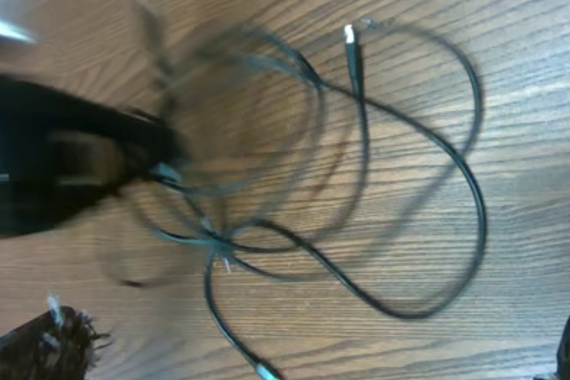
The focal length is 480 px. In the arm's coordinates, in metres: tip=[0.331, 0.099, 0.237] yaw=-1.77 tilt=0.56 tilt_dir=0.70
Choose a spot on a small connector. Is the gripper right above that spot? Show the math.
Small connector: pixel (271, 376)
Where the gripper would land: (494, 186)
Offset right in the image ≈ -0.179 m
Offset up in the image ≈ -0.180 m
Image right, in the arm's axes = (cos(yaw), sin(yaw)) = (cos(-1.77), sin(-1.77)) = (-0.198, -0.980)
Image up, in the arm's axes = (-sin(yaw), cos(yaw)) = (0.980, -0.198)
Move = offset right · image right + offset up · image up = -0.179 · (-0.198, -0.980) + (-0.180) · (0.980, -0.198) = (-0.141, 0.211) m
New position = tip + move = (0.331, 0.099) + (-0.141, 0.211) = (0.190, 0.310) m
Distance to move = √((-0.141)² + 0.211²) = 0.254 m
Lined up (within 0.02 m)? 0.254 ≥ 0.02, so no
